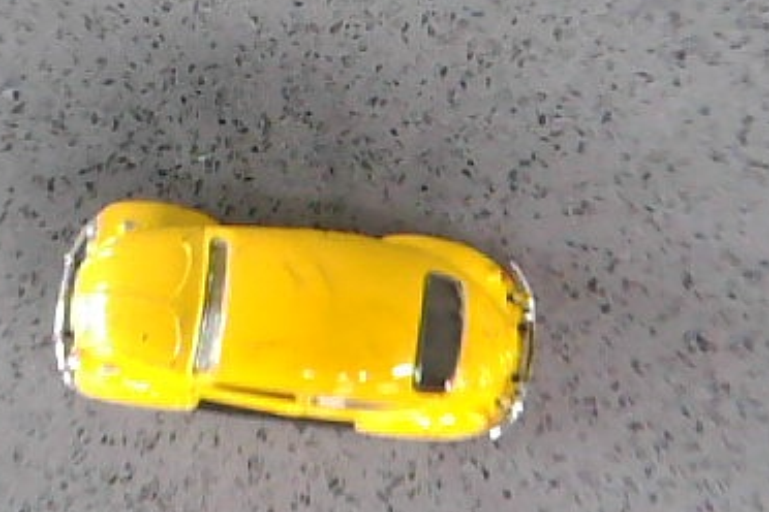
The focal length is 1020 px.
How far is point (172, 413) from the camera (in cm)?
25.6
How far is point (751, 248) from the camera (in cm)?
24.9
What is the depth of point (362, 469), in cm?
25.2
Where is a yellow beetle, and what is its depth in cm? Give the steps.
Location: (397, 335)
Endpoints: (60, 293), (532, 352)
Size in pixels = sqrt((532 - 60)^2 + (352 - 293)^2) = 476 px
True size ≈ 11.2 cm
Depth = focal length * true size / size in pixels = 1020 * 11.2 / 476 = 24.0 cm
